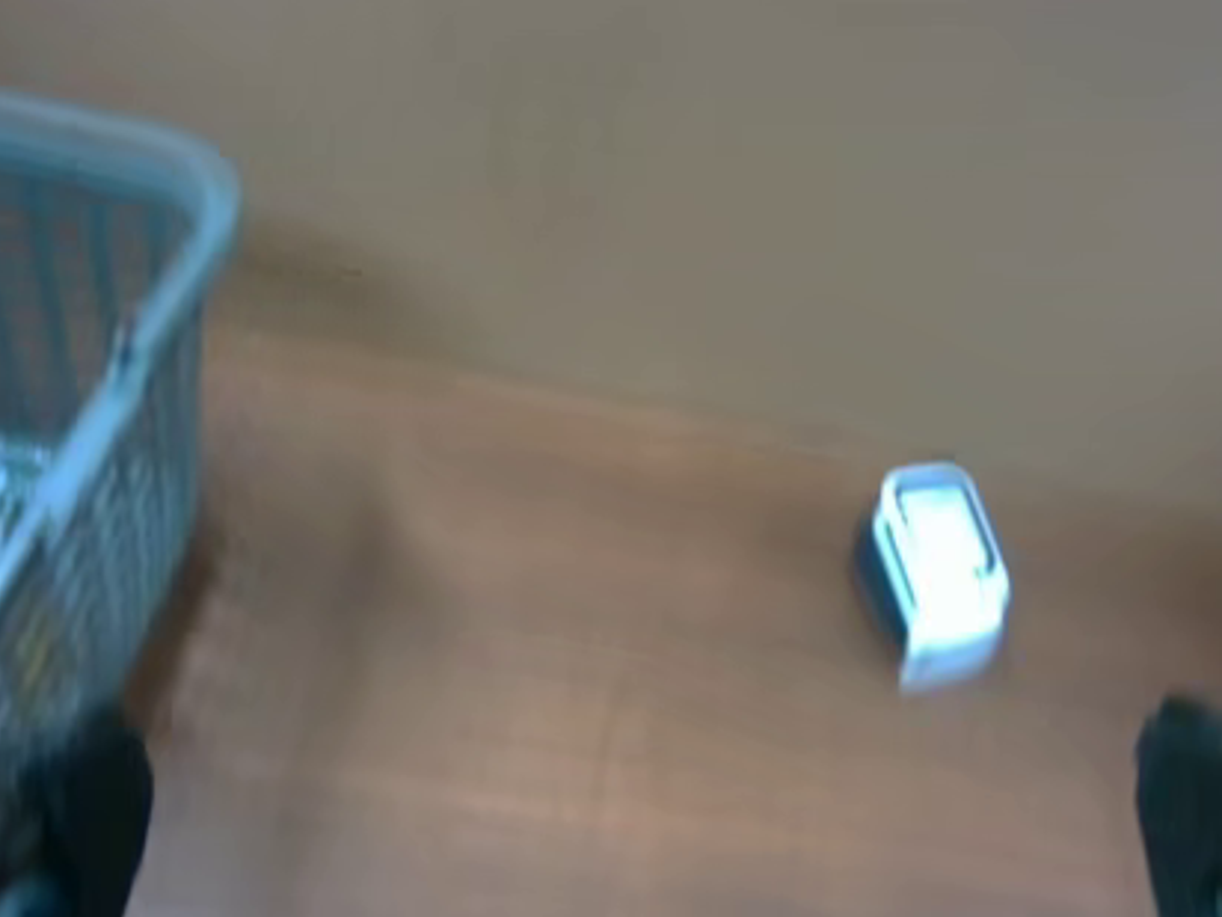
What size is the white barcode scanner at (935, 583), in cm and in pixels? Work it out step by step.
Real size ≈ 16.7 cm
Edges: (894, 470), (969, 676)
Size in pixels = sqrt((969 - 894)^2 + (676 - 470)^2) = 219 px
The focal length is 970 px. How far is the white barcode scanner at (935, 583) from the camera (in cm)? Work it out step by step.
Depth = focal length * real size / size in pixels = 970 * 16.7 / 219 = 74.0 cm
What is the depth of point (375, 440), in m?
0.779
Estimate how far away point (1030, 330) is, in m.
0.775
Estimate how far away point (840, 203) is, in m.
0.704
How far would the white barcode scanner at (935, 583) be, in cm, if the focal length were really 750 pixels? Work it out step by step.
Depth = focal length * real size / size in pixels = 750 * 16.7 / 219 = 57.2 cm
